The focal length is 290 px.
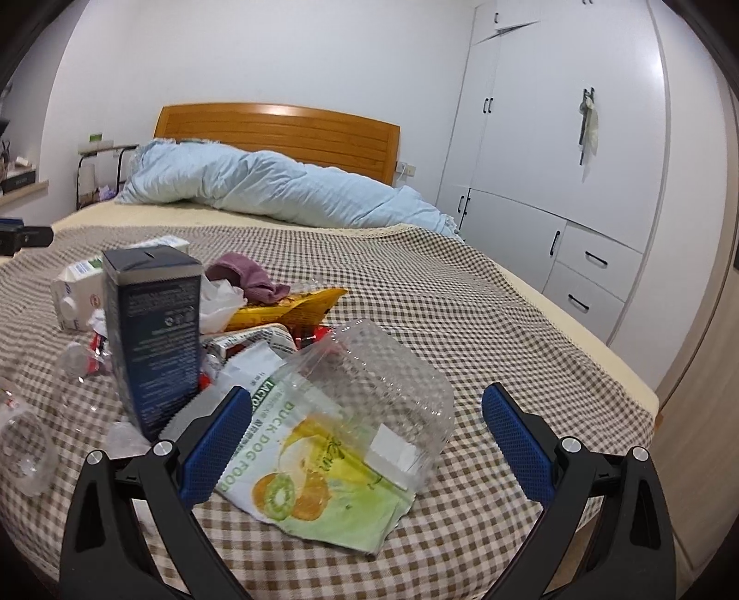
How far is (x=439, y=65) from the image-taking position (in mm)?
1604

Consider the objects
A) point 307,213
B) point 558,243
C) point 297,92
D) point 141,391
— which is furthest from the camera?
point 297,92

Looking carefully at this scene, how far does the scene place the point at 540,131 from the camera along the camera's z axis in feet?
3.537

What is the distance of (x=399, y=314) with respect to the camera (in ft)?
1.434

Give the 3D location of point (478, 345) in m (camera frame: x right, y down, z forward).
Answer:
(0.168, 0.060, 0.405)

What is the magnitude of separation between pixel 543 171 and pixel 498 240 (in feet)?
1.618

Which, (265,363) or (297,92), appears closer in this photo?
(265,363)

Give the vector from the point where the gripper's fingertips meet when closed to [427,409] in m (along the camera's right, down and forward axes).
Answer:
(0.039, 0.033, 0.051)

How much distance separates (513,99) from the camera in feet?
3.987

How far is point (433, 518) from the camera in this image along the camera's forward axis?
16.1cm

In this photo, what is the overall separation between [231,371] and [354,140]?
1957mm

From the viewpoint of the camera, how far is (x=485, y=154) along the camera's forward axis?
1559 millimetres

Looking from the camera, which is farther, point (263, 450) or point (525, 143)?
point (525, 143)

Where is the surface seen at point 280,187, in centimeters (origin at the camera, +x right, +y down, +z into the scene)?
(-27.4, -37.3, 81.3)

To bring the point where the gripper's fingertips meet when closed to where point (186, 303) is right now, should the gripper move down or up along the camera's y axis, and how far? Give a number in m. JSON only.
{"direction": "up", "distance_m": 0.038}

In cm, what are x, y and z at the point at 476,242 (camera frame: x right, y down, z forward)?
(68.7, -40.3, 167.0)

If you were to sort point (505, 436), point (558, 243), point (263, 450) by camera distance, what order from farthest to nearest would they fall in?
point (558, 243), point (263, 450), point (505, 436)

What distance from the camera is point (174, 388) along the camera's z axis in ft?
0.525

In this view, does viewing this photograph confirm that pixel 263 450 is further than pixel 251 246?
No

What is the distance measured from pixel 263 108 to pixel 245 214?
118.5cm

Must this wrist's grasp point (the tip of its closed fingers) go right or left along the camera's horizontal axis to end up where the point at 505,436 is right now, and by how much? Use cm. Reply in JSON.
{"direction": "right", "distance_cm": 4.8}

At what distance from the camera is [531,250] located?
123.8cm

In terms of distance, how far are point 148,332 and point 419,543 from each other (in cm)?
22.1

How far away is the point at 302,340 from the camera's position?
0.284m

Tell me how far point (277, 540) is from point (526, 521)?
7.62 inches

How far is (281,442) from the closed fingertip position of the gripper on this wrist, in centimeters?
9.6

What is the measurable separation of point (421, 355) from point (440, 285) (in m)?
0.274
